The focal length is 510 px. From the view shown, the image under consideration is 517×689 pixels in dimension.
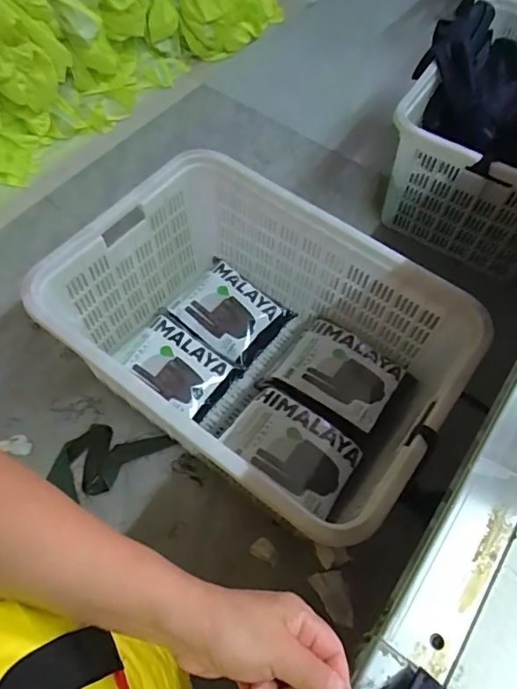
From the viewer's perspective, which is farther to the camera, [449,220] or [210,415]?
[449,220]

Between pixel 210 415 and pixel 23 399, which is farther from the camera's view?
pixel 23 399

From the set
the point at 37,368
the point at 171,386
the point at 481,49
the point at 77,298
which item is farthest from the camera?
the point at 481,49

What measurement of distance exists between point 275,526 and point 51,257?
2.516 feet

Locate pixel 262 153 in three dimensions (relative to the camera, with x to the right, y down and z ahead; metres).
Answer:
(0.014, -0.685, 1.820)

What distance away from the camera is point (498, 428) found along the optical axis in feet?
1.450

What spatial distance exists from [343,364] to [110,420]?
1.939 feet

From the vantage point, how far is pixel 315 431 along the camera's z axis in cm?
112.1

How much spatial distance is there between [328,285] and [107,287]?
1.762 feet

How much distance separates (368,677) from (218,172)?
1084mm

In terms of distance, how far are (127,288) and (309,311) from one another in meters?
0.481

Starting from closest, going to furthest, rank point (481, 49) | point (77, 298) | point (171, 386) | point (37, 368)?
point (77, 298)
point (171, 386)
point (37, 368)
point (481, 49)

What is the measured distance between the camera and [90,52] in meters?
1.666

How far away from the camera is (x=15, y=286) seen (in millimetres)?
1478

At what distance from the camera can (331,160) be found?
188.6 centimetres

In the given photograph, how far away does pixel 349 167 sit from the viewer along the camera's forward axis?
1.901m

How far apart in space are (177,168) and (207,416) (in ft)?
1.978

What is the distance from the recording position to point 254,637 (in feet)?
0.986

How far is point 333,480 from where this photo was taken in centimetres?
114.3

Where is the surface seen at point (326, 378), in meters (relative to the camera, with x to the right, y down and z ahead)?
(0.161, 0.080, 1.202)

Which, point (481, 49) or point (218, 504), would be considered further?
point (481, 49)

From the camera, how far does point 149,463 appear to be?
4.048 ft

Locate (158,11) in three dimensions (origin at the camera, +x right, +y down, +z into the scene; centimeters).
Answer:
(-36.4, -121.4, 185.3)
